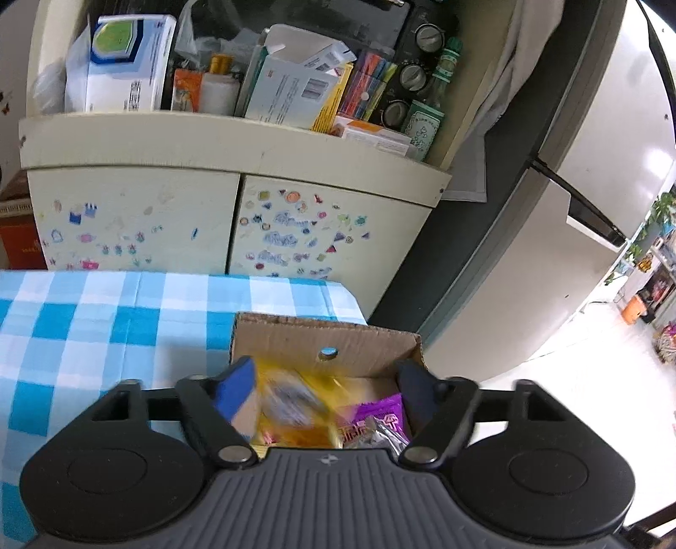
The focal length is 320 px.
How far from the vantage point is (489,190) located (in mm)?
412

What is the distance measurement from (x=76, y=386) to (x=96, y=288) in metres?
0.134

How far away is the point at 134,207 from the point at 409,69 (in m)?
0.385

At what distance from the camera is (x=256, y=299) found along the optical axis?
38.4 centimetres

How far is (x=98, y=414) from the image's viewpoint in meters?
0.064

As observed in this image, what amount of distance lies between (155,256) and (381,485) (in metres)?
0.375

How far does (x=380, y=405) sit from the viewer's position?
0.272 metres

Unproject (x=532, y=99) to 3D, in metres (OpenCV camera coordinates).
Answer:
(0.287, -0.268, 0.311)

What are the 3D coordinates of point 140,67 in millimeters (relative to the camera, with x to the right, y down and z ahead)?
(-187, -220, 210)

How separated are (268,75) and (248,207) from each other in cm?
15.1

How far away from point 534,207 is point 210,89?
0.402 m

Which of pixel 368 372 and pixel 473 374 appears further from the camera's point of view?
pixel 473 374

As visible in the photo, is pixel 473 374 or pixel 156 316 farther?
pixel 473 374

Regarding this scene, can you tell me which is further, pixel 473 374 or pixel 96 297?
pixel 473 374

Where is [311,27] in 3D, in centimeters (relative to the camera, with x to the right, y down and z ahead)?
(-2.1, -31.8, 28.1)

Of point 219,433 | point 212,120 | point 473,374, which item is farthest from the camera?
point 473,374

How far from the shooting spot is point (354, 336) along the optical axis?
0.963ft

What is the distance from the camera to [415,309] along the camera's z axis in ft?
1.826

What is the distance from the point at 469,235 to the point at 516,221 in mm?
94

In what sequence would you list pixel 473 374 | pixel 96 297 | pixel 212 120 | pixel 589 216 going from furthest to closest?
1. pixel 473 374
2. pixel 589 216
3. pixel 96 297
4. pixel 212 120

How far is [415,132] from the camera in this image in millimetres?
371

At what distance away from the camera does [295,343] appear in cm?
28.2

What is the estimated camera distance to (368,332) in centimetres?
29.4
